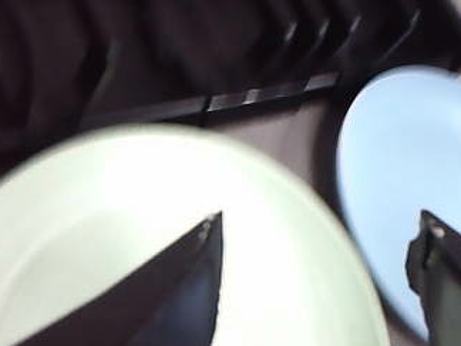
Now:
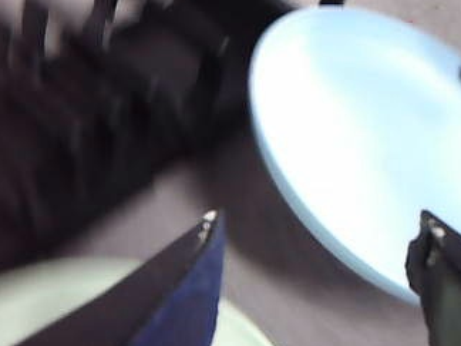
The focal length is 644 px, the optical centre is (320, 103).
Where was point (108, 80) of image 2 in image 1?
[315, 0]
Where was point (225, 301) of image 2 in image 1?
[336, 236]
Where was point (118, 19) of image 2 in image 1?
out of view
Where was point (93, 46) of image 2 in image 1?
out of view
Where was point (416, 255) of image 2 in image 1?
on the gripper
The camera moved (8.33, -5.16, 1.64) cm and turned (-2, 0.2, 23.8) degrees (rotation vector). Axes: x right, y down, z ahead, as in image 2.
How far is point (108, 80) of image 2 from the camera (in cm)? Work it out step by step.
Match in image 1: (315, 0)
Lens distortion: small
Corrected for the turn = (315, 0) rotated by (2, -0.2, -23.8) degrees = (267, -11)
Disparity in x = 267 − 108 = 159 px
Pixels from centre = 267 − 320 = -53 px
Depth = (focal length × move right − pixels from centre × move ahead) / disparity = (644 × 8.33 − (-53) × 1.64) / 159 = (5364.52 − (-86.92)) / 159 = 5451.44 / 159 = 34.3 cm
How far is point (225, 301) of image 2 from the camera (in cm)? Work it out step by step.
Match in image 1: (336, 236)
Lens distortion: small
Corrected for the turn = (336, 236) rotated by (2, -0.2, -23.8) degrees = (381, 196)
Disparity in x = 381 − 225 = 156 px
Pixels from centre = 381 − 320 = 61 px
Depth = (focal length × move right − pixels from centre × move ahead) / disparity = (644 × 8.33 − 61 × 1.64) / 156 = (5364.52 − 100.04) / 156 = 5264.48 / 156 = 33.7 cm
